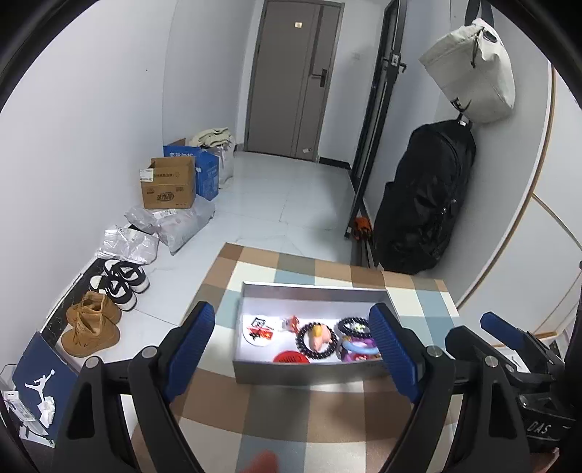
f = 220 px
The depth of the spot at column 272, row 118 is 84 in.
The spot at column 449, row 237 lies at roughly 19 in from the camera.
Between the spot at column 185, row 70 and the spot at column 367, row 290, the one more in the foreground is the spot at column 367, row 290.
The z-distance from the camera to the spot at column 245, row 158 is 85 in.
